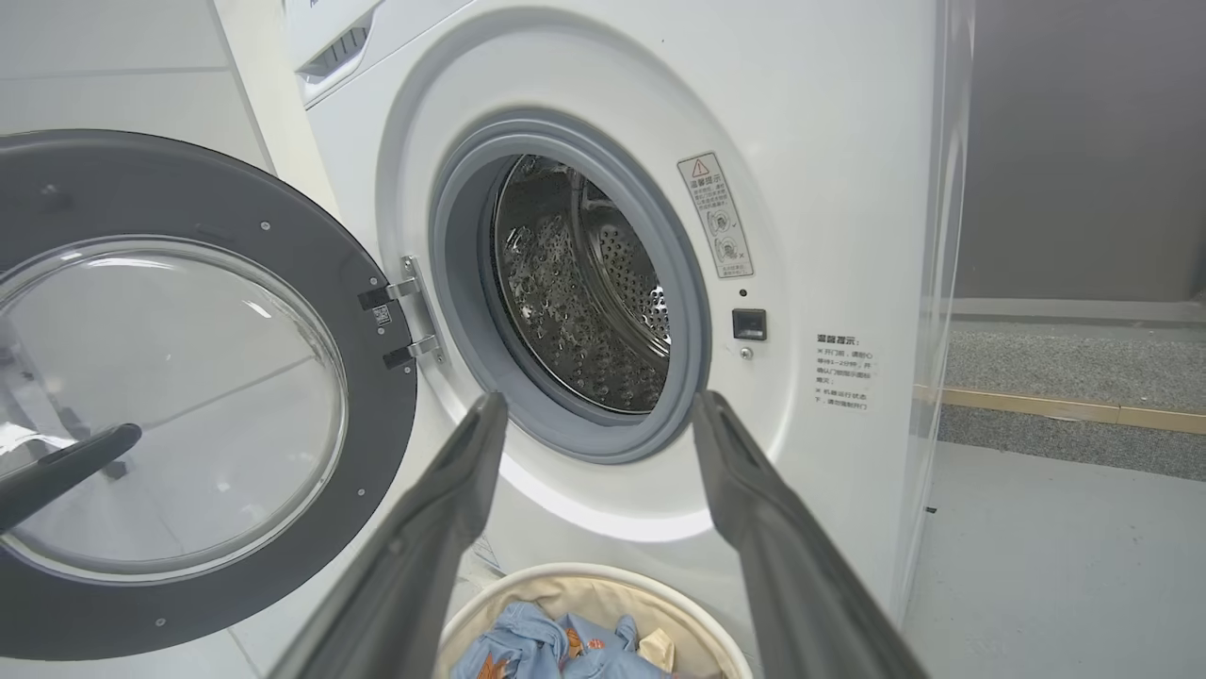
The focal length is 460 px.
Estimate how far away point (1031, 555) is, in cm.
59.9
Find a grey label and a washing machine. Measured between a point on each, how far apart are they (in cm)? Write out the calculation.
Grey label: pixel (701, 173), depth ≈ 29.3 cm
Washing machine: pixel (646, 182), depth ≈ 31.8 cm
Offset in the image plane ≈ 3.2 cm
Depth offset = 31.8 - 29.3 = 2.5 cm
Total distance = √(offset in the image plane² + depth offset²) = √(3.2² + 2.5²) = 4.1 cm
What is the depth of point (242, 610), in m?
0.45
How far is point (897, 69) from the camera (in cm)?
20.4
